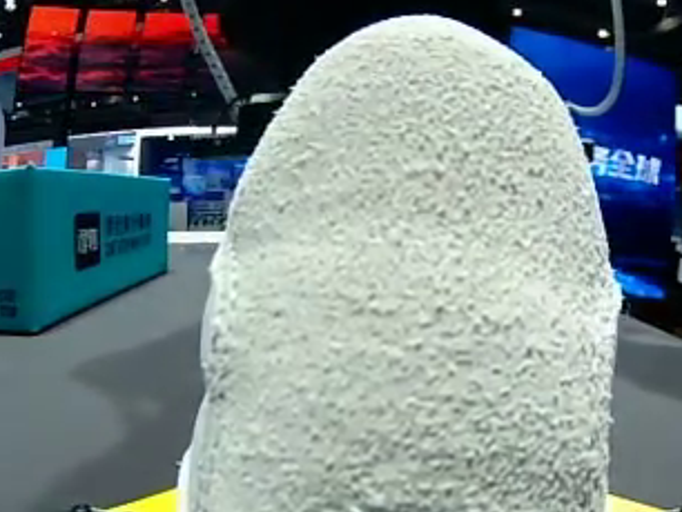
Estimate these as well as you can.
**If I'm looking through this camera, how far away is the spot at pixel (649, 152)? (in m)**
2.45 metres.

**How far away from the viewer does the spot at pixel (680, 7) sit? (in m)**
3.86 metres.

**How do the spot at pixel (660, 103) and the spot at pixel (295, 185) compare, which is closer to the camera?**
The spot at pixel (295, 185).

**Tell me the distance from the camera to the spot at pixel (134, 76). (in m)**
5.16 metres.

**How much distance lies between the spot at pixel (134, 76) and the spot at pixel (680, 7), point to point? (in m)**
6.49 metres.

